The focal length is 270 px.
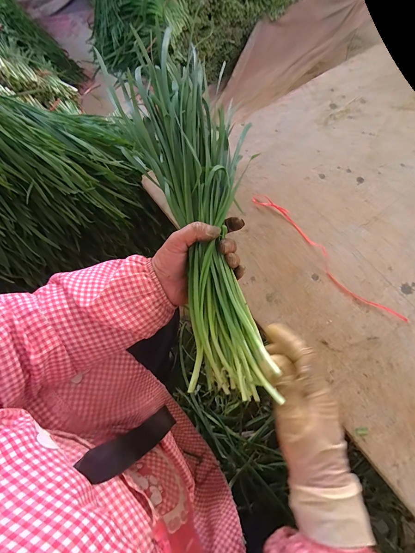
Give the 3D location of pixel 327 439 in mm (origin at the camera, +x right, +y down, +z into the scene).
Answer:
(100, 136, 225)

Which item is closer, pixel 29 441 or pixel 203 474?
pixel 29 441

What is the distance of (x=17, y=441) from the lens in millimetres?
182

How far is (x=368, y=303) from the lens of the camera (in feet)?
1.342

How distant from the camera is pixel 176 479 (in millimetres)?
327

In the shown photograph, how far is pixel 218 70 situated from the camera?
1.045 meters

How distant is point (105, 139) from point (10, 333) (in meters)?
0.528

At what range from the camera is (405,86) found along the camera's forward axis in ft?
1.807

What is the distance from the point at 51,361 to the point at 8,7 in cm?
119.2

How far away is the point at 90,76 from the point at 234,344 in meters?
1.337

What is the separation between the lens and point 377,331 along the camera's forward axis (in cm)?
39.6

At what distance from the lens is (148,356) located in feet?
2.103

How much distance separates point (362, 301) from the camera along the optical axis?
409mm

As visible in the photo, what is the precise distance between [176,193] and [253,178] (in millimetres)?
220

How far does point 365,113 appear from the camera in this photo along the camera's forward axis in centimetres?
53.9

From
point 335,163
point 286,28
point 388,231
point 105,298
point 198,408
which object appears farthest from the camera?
point 286,28

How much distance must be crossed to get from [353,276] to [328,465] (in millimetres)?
286

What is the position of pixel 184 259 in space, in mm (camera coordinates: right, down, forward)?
(-26, -19, 302)

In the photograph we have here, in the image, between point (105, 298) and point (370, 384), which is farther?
point (370, 384)

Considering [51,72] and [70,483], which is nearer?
[70,483]

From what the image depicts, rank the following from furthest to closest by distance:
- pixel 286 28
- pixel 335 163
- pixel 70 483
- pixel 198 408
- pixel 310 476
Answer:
pixel 286 28 → pixel 198 408 → pixel 335 163 → pixel 310 476 → pixel 70 483

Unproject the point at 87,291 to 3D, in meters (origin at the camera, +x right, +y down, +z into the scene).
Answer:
(-0.127, 0.016, 0.286)

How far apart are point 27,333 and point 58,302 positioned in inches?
1.55
